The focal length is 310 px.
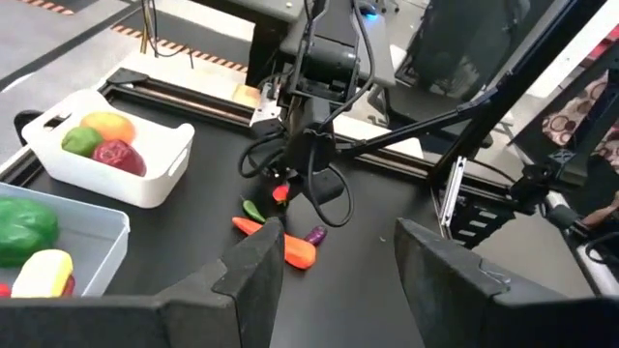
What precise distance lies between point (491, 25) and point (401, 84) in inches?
20.58

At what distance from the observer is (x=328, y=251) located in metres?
0.534

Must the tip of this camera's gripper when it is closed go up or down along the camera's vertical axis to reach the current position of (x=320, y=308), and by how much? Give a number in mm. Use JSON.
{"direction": "down", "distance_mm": 176}

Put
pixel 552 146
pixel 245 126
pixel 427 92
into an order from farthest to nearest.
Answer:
pixel 552 146
pixel 427 92
pixel 245 126

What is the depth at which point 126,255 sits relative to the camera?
17.00 inches

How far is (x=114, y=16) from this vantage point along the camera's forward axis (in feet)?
8.054

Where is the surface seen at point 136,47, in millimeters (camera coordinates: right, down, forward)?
(-1275, -941, 2258)

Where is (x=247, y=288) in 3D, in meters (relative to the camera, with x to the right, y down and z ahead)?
(-0.014, 0.023, 0.065)

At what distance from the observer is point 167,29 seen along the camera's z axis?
2.567 m

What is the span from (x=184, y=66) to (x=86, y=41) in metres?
1.977

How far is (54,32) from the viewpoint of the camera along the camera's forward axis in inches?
82.84

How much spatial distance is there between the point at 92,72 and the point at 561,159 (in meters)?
2.387

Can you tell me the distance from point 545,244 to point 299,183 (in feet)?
6.952

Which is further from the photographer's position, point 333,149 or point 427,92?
point 427,92

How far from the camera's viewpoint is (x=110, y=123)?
0.490 meters

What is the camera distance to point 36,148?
0.424m

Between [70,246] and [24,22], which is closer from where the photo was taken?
[70,246]

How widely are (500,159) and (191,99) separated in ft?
9.518

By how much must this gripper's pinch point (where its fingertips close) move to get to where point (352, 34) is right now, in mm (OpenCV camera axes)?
(40, -198, 280)

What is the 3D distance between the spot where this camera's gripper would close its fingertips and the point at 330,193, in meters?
0.350

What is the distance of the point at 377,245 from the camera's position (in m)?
0.575

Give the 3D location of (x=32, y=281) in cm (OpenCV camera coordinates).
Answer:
(-28.6, 10.7, 31.7)

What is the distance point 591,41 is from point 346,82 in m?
4.200

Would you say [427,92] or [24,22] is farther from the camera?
[24,22]

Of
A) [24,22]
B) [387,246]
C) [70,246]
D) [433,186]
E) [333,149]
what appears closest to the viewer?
[333,149]

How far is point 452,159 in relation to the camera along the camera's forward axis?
2.257ft

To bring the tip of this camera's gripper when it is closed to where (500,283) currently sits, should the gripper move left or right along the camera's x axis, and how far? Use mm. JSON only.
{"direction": "right", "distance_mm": 28}
